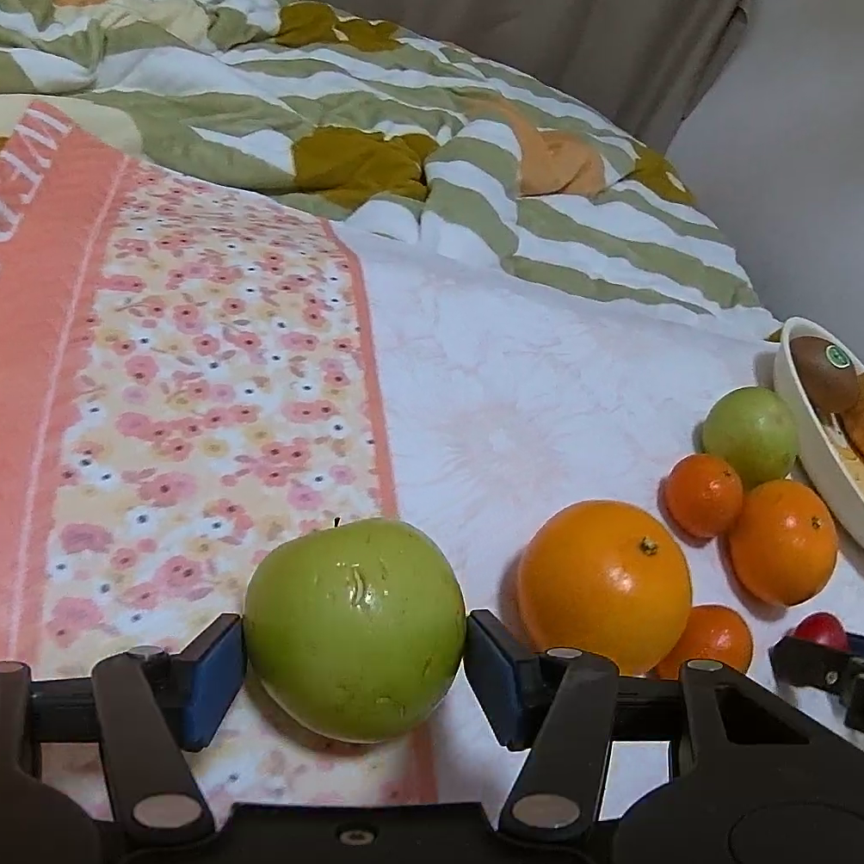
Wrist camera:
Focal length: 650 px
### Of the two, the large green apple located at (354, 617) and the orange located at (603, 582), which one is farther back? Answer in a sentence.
The orange is farther.

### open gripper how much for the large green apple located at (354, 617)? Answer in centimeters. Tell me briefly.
Best guess: 5.1 centimetres.

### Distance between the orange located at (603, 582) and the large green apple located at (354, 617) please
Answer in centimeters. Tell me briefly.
approx 8.2 centimetres

